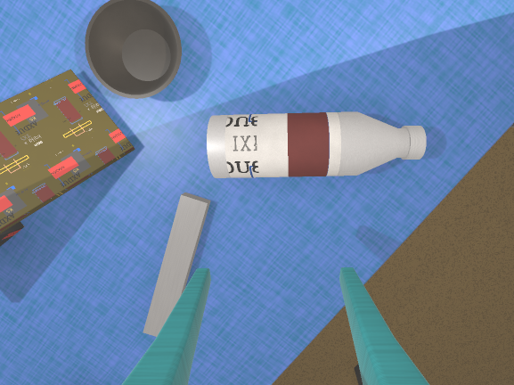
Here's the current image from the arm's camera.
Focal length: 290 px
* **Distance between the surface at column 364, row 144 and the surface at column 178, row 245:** 0.206 metres
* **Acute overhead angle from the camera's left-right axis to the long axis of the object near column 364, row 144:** 2 degrees
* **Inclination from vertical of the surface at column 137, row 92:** 32 degrees
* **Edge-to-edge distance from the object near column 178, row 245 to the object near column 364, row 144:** 0.034 metres
